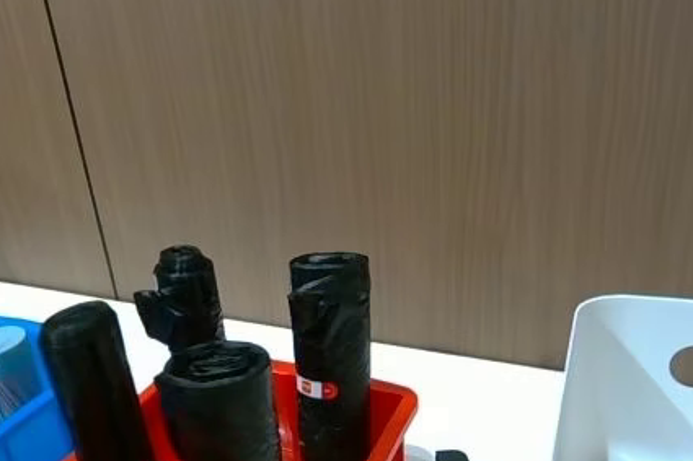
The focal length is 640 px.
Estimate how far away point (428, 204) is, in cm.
51.8
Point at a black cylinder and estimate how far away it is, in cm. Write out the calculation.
Location: (83, 349)
Opposite edges: (71, 427), (138, 409)
Span in the image = sqrt((138 - 71)^2 + (427 - 409)^2) = 69 px
Real span: about 3.5 cm
Distance from the camera = focal length * real span / span in the image = 640 * 3.5 / 69 = 32.5 cm
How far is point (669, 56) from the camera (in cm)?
40.3
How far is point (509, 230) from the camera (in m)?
0.495
